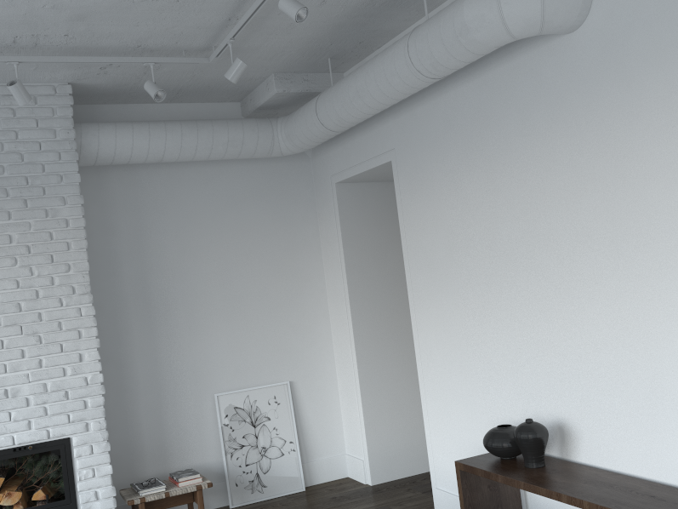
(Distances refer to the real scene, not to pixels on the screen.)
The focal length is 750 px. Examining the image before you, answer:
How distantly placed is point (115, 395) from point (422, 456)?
99.4 inches

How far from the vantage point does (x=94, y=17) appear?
13.2 ft

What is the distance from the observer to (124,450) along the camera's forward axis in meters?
5.64

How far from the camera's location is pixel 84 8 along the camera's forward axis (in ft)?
12.8

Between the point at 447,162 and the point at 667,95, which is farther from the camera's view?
the point at 447,162

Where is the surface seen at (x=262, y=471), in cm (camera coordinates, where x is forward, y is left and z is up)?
(599, 61, -173)

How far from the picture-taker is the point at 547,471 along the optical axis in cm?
370

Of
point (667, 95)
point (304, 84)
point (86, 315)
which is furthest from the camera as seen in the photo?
point (304, 84)

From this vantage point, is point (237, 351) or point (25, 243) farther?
point (237, 351)

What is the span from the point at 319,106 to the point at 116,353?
7.87ft

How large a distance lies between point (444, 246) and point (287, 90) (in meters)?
1.77

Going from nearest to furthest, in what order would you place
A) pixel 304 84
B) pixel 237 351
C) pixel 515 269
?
pixel 515 269, pixel 304 84, pixel 237 351

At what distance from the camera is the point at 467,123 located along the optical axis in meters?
4.42

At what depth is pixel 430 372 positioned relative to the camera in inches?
199

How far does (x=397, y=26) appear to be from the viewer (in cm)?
484

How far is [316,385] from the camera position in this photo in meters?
6.33

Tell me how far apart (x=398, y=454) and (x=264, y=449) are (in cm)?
109

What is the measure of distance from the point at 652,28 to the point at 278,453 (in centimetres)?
423

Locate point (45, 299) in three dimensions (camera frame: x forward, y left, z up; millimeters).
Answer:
(4935, 1943, -296)

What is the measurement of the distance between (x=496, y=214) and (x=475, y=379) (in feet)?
3.39

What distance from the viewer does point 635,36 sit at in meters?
3.27

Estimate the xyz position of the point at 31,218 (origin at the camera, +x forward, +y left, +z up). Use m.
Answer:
(4.94, 2.04, 0.24)

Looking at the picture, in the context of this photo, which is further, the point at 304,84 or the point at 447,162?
the point at 304,84
